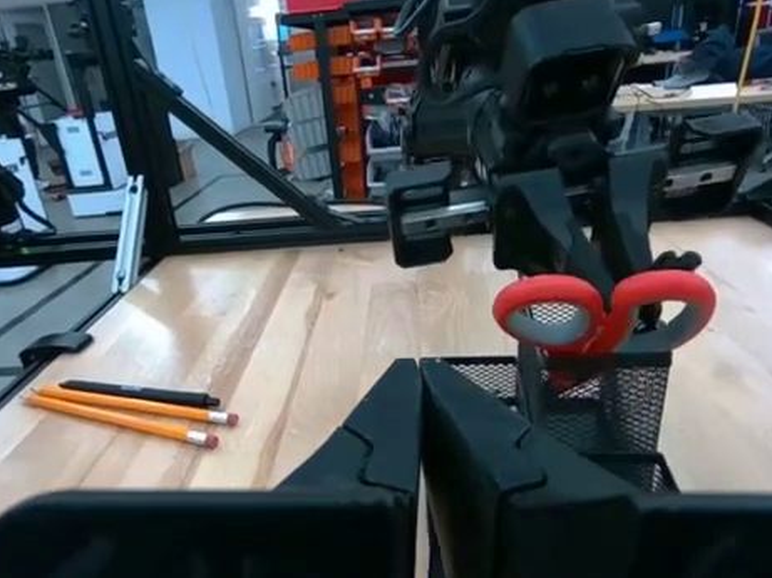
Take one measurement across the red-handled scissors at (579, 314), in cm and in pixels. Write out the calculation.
Actual size: about 8.4 cm
Edges: (495, 318), (714, 308)
Apparent size = sqrt((714 - 495)^2 + (318 - 308)^2) = 219 px
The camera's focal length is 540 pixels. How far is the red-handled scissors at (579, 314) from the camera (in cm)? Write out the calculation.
Distance = focal length * actual size / apparent size = 540 * 8.4 / 219 = 20.7 cm
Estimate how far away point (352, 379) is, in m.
0.408
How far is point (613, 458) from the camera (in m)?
0.262
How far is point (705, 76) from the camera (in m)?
2.243
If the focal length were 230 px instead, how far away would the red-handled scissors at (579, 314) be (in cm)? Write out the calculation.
Distance = focal length * actual size / apparent size = 230 * 8.4 / 219 = 8.8 cm
